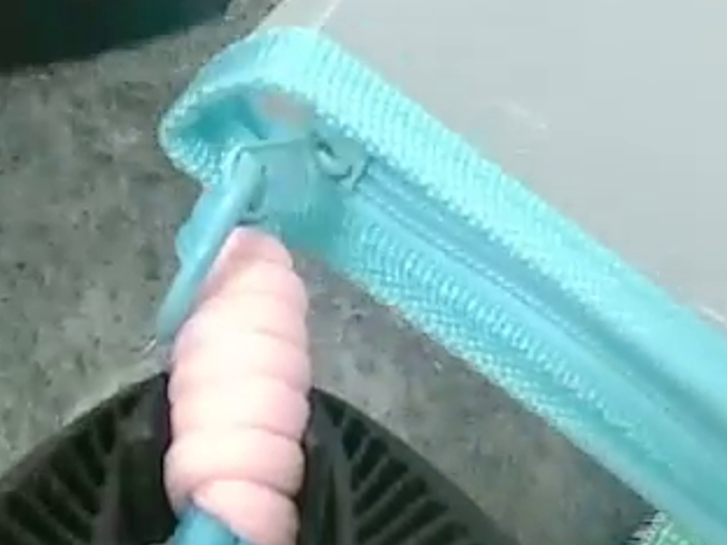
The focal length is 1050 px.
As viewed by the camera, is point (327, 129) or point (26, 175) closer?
point (327, 129)

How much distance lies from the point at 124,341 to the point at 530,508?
3.86 inches

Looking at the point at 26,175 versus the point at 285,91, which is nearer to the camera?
the point at 285,91

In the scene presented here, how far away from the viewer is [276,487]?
0.381ft

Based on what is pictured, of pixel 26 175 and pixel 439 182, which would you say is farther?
pixel 26 175

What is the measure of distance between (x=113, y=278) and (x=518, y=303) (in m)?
0.118

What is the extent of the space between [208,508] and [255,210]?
0.037 m

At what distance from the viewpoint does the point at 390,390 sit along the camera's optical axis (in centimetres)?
23.9

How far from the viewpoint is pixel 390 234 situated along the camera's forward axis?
0.440 feet

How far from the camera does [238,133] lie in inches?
5.21

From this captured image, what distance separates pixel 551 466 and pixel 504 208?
12.9cm

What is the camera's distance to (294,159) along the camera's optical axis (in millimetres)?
130

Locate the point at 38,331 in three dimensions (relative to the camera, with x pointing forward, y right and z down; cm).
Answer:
(22.1, -6.9, 1.3)

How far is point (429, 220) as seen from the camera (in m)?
0.132

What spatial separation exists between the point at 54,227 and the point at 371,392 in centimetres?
7.9

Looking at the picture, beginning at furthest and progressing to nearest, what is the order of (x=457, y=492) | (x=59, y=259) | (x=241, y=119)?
1. (x=59, y=259)
2. (x=241, y=119)
3. (x=457, y=492)

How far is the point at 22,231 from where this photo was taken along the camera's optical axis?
225 mm

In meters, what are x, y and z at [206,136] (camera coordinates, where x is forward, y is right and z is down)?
(0.134, -0.020, -0.018)

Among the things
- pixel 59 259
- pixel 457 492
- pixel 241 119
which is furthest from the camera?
pixel 59 259

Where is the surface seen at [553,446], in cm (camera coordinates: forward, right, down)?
(24.5, 4.4, 4.0)

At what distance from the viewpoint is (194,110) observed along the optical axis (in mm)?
133

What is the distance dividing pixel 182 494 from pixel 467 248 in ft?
0.152

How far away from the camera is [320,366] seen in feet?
0.773
